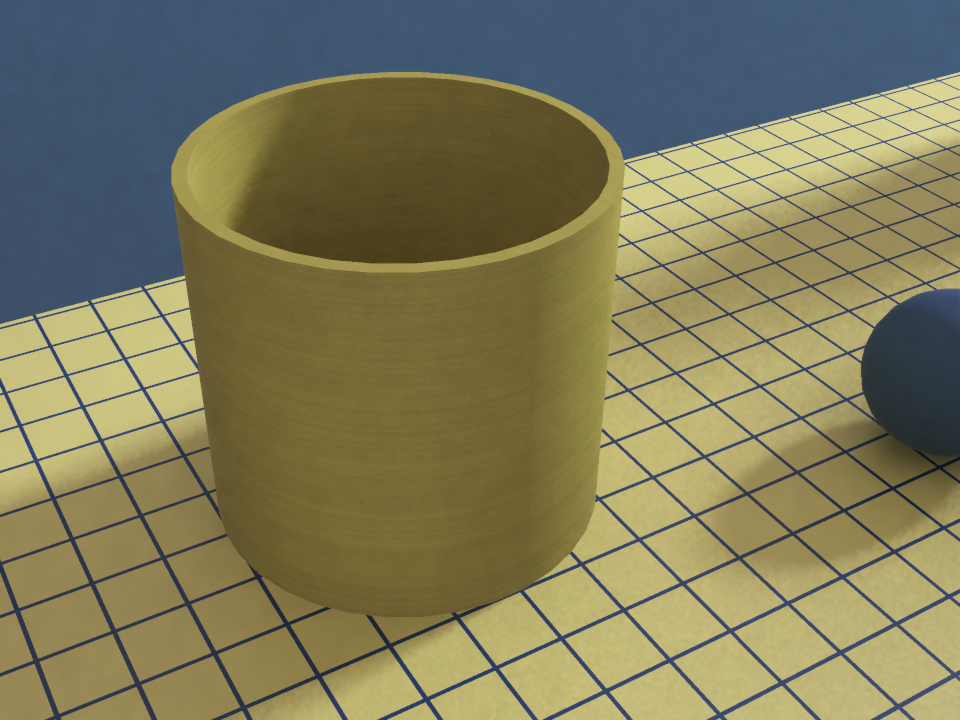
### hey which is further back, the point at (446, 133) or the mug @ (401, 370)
point at (446, 133)

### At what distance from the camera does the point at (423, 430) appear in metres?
0.225

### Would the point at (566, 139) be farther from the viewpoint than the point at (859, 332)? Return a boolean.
False

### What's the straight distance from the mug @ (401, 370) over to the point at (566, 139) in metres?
0.075

